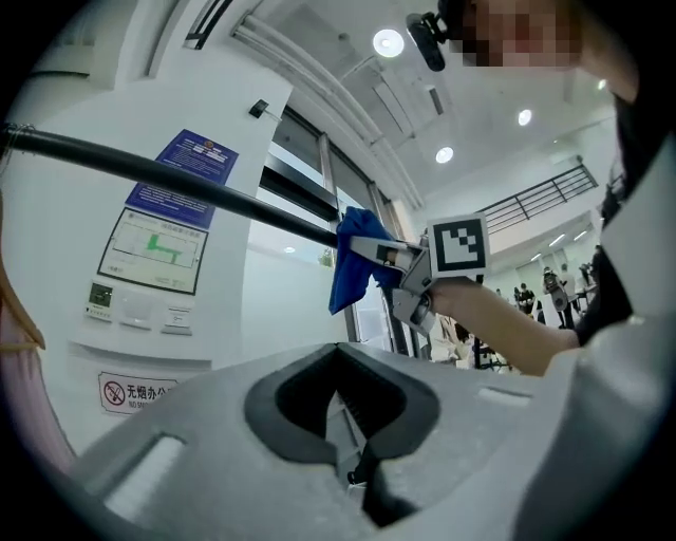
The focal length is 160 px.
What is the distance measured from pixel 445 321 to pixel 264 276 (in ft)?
13.37

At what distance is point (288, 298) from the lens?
97.9cm

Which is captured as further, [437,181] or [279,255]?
[437,181]

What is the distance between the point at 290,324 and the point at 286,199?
1017 mm

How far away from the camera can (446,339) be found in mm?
3134

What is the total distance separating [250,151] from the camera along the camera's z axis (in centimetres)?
66.1

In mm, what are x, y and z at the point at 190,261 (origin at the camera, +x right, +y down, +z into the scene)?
(-430, -18, 371)

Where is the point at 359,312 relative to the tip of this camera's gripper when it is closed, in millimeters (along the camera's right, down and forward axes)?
(203, 374, 1371)

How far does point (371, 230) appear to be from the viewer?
0.777ft

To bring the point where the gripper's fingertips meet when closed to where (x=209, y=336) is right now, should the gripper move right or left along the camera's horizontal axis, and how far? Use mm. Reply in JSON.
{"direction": "left", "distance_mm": 365}

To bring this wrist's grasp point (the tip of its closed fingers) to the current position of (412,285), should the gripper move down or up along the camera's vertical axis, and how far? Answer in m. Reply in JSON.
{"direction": "up", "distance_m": 0.032}

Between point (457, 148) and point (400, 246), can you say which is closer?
point (400, 246)

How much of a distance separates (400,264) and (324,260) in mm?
1212

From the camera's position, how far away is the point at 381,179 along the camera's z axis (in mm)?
3630

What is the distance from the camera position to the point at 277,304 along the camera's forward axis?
899 millimetres

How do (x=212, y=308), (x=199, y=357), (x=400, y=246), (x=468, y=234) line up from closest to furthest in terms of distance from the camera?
1. (x=468, y=234)
2. (x=400, y=246)
3. (x=199, y=357)
4. (x=212, y=308)

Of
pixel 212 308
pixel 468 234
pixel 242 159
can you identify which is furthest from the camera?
pixel 242 159

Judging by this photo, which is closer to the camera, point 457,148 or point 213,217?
point 213,217

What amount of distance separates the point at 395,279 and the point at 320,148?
2827mm

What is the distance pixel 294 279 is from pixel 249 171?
0.70 metres

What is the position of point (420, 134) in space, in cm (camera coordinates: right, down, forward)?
(217.6, -347.4, 316.5)

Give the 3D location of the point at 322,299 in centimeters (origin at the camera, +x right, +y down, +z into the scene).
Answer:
(-11.3, 24.4, 119.6)

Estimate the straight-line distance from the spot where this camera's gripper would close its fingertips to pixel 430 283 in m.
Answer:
0.11

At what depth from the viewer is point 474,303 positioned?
15.3 centimetres

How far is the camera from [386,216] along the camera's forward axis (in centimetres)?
340.4

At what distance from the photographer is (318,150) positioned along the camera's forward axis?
7.525ft

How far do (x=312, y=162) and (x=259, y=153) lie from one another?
1.55 meters
